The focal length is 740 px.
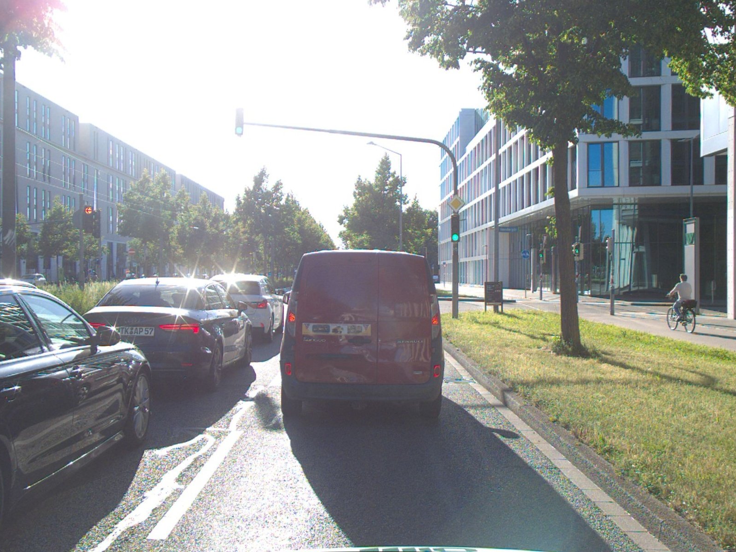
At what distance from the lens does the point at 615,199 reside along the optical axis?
5051 centimetres

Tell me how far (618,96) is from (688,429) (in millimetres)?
8112

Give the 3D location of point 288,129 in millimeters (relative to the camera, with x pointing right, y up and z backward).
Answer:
(-2516, 4413, -23403)

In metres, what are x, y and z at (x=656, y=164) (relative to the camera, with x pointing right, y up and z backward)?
(19.14, 7.03, -48.90)

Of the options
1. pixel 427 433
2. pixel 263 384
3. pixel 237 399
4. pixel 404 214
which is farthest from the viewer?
pixel 404 214

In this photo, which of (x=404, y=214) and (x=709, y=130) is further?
(x=404, y=214)

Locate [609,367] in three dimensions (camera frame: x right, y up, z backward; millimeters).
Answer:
(3752, -1348, -11479)

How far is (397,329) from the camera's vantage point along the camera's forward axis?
7565mm

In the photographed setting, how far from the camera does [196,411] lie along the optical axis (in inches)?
323

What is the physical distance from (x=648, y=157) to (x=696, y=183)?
3397mm

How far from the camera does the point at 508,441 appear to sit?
22.8 feet

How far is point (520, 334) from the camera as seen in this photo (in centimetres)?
1755

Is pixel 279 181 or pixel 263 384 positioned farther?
pixel 279 181

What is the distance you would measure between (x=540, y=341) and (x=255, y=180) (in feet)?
185

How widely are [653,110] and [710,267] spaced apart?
1172cm

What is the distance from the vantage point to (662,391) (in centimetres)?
915

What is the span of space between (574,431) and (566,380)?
9.93 ft

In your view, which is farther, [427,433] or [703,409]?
[703,409]

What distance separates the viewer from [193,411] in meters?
8.29

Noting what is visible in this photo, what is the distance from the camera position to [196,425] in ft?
24.8

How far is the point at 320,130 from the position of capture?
2343 cm

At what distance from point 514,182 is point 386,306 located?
6488cm

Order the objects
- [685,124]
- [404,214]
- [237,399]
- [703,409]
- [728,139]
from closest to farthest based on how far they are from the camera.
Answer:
[703,409]
[237,399]
[728,139]
[685,124]
[404,214]
